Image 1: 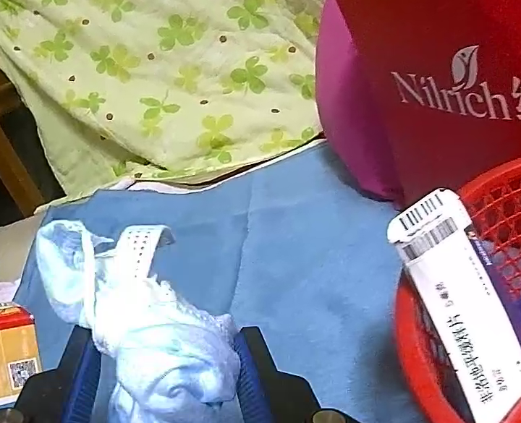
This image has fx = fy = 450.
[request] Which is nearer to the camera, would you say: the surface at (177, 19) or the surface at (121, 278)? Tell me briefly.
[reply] It looks like the surface at (121, 278) is nearer.
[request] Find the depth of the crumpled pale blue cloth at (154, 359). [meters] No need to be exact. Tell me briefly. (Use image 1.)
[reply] Maybe 0.11 m.
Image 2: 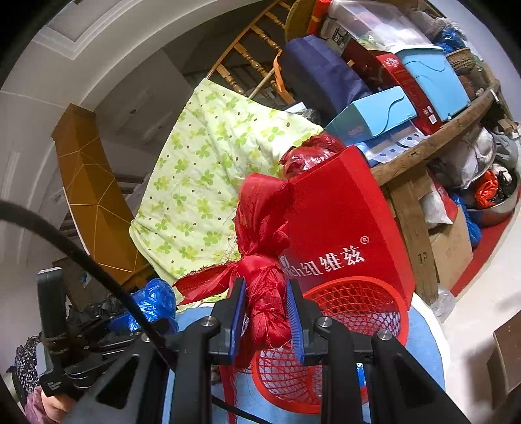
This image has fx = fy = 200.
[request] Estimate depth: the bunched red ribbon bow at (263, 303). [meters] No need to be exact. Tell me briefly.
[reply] About 0.11 m.
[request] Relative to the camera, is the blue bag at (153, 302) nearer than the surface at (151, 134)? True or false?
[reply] true
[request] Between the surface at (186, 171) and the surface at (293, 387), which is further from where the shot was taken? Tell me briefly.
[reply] That would be the surface at (186, 171).
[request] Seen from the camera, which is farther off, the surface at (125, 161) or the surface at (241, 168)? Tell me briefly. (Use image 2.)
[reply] The surface at (125, 161), I'd say.
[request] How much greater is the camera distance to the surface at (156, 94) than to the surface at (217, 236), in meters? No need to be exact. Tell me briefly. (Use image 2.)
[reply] It's 0.86 m deeper.
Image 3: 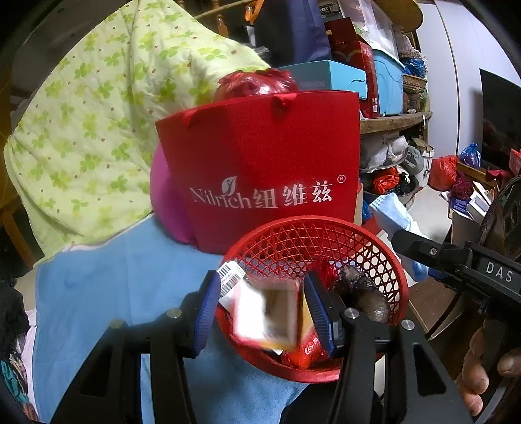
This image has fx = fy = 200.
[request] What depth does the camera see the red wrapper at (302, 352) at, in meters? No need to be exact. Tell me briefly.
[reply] I'd say 0.18 m.
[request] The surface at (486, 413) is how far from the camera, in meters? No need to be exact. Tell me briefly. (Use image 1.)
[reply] It's roughly 0.19 m from the lens.
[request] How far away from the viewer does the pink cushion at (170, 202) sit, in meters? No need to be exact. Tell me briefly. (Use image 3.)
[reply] 0.48 m or so.
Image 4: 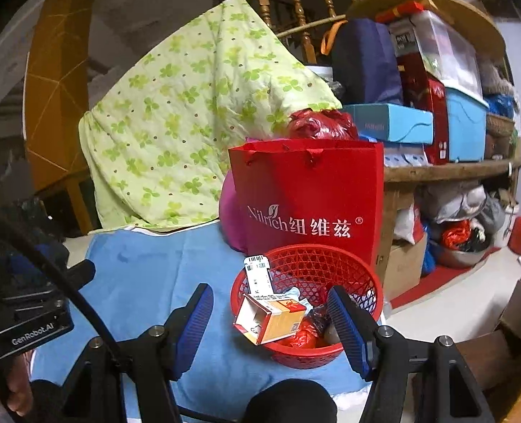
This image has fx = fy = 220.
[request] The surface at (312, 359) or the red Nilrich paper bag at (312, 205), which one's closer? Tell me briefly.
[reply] It looks like the surface at (312, 359) is nearer.
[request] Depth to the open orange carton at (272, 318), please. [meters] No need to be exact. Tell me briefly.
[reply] It's about 0.23 m away.
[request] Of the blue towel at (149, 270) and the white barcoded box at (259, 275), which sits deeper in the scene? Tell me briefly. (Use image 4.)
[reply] That would be the blue towel.
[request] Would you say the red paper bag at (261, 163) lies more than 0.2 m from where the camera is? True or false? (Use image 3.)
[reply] true
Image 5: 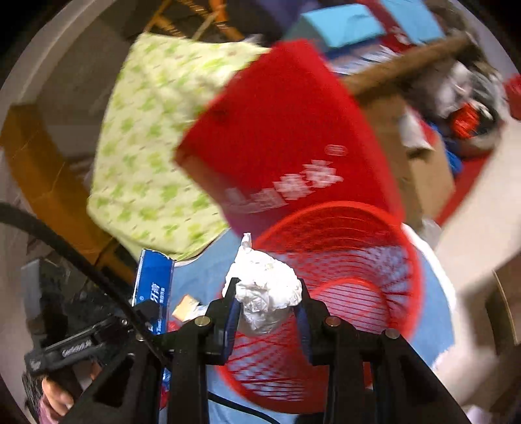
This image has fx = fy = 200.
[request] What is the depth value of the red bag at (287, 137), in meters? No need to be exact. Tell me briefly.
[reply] Maybe 0.21 m.
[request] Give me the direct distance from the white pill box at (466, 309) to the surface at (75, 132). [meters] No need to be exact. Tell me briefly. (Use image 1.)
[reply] My estimate is 1.25 m.
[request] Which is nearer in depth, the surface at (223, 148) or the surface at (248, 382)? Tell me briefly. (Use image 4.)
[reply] Should be the surface at (248, 382).
